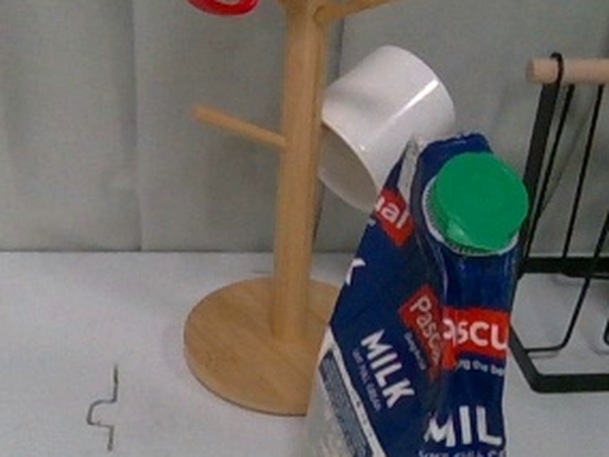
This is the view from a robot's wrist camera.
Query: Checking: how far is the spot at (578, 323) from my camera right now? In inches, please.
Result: roughly 22.4 in
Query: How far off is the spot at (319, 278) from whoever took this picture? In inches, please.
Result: roughly 23.3 in
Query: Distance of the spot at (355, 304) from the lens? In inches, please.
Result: roughly 13.7 in
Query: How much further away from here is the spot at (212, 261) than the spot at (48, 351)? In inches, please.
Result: roughly 3.9 in
